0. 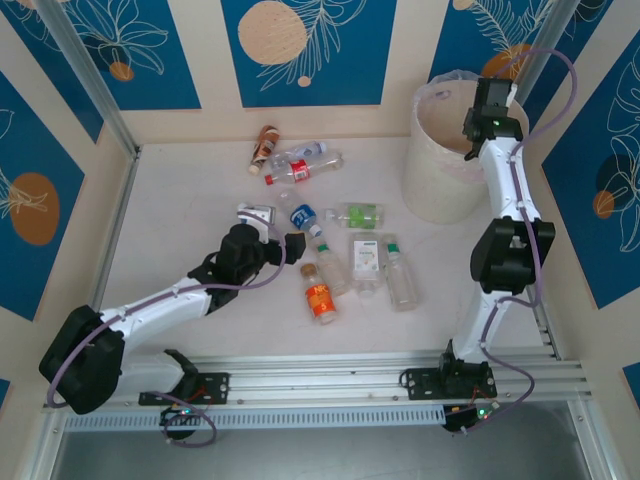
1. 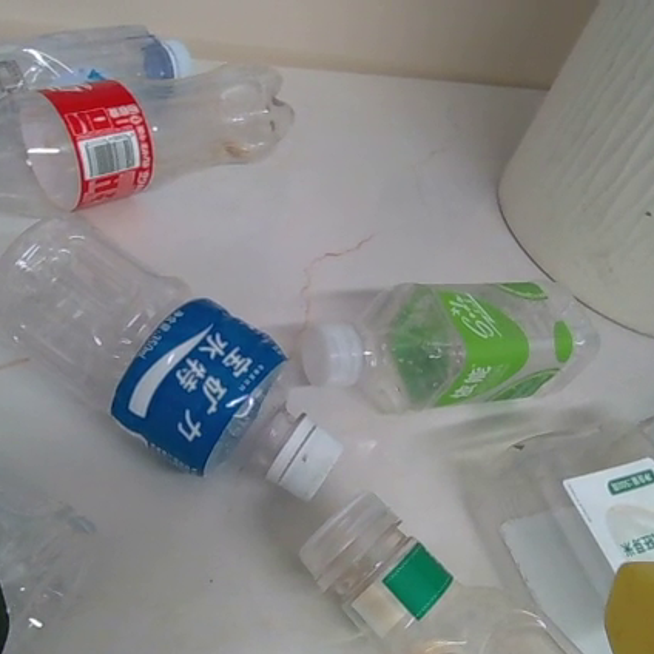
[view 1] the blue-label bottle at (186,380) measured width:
6.1 cm
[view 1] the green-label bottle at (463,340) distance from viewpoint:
29.5 cm
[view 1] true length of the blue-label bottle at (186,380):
16.0 cm
